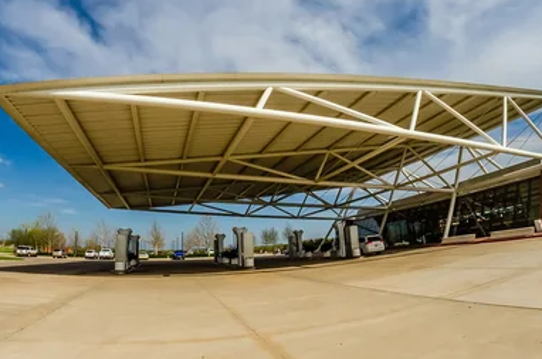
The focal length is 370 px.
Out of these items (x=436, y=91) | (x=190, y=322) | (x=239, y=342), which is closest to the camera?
(x=239, y=342)

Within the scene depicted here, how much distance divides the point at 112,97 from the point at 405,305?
1100cm

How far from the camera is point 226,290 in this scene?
44.8 feet

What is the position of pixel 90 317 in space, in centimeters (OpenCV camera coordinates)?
(-413, 310, 826)

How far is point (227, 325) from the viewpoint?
747 centimetres

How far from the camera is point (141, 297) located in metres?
11.8

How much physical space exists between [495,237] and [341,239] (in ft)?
37.6

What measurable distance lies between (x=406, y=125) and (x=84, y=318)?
24.6 metres

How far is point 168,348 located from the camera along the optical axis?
5.88 meters

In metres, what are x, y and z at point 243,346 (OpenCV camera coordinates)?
(-0.47, 2.54, 5.94)

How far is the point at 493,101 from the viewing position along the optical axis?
26.4m

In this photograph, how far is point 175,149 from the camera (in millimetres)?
24388

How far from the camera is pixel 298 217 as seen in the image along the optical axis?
48976 mm

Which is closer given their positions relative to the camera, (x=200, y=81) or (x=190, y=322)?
(x=190, y=322)

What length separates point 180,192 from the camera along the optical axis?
4018 centimetres

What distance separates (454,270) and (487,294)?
5.34m

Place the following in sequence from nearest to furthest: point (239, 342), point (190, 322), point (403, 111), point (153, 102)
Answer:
point (239, 342)
point (190, 322)
point (153, 102)
point (403, 111)

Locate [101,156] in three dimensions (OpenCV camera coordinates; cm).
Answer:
(-1140, -154, 2369)

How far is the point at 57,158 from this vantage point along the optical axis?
2149 centimetres

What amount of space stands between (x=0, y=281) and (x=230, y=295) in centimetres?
1037

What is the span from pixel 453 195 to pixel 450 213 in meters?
1.72

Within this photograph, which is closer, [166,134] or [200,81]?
[200,81]

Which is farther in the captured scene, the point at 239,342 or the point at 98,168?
the point at 98,168
